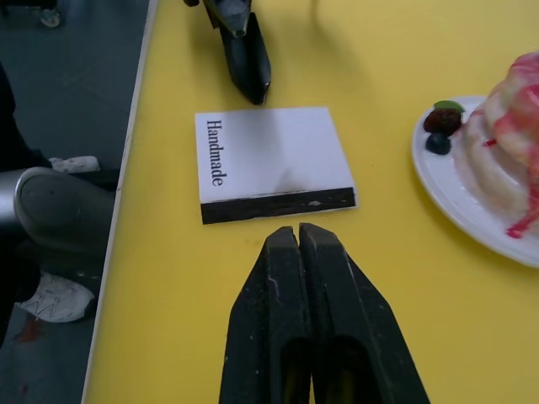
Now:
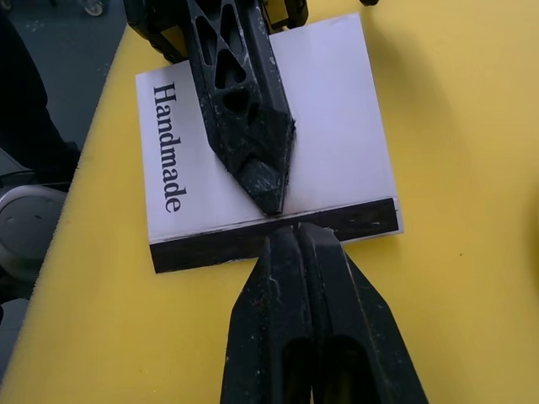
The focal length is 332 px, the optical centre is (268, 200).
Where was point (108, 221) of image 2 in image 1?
[165, 150]
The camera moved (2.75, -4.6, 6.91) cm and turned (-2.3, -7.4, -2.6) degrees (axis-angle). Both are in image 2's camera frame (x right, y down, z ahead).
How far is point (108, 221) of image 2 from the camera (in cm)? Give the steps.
In image 1: (165, 150)
Lens distortion: small
With the camera's turn undone = (165, 150) rotated by (2.3, 7.4, 2.6) degrees = (212, 134)
Parallax in x = 212 − 108 = 104 px
Pixels from centre = 212 − 268 = -56 px
Depth = (focal length × move right − pixels from centre × move ahead) / parallax = (332 × 2.75 − (-56) × 6.91) / 104 = (913 − (-386.96)) / 104 = 1299.96 / 104 = 12.5 cm
